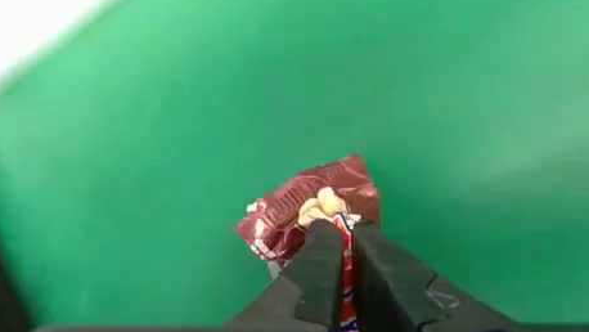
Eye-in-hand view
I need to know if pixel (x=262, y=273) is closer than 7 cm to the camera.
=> Nope.
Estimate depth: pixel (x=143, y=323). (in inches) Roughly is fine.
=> 7 in.
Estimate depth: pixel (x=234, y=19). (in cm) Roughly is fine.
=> 16 cm.
